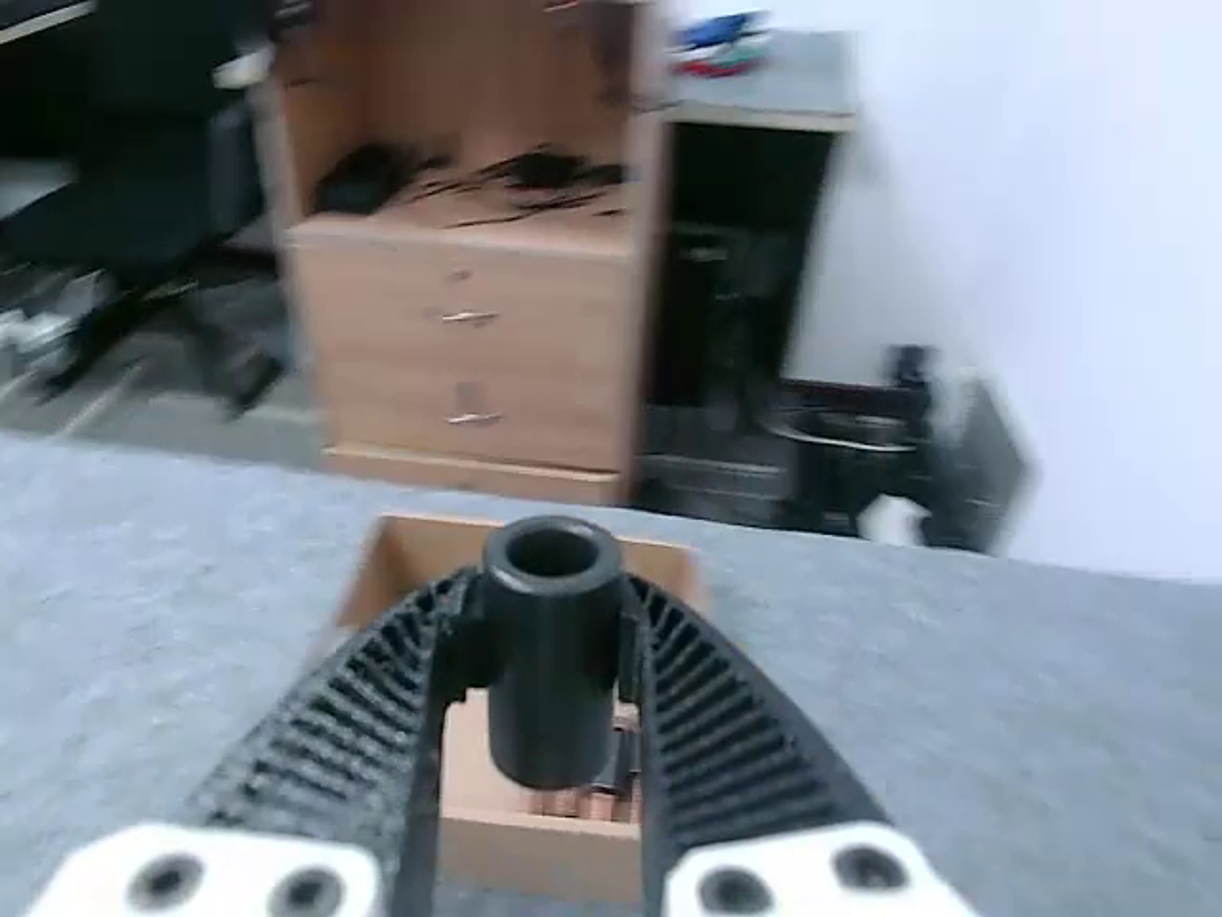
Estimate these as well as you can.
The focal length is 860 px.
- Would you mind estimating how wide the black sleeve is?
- 1.8 cm
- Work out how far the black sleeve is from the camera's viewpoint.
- 12.3 cm
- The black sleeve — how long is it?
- 4.3 cm
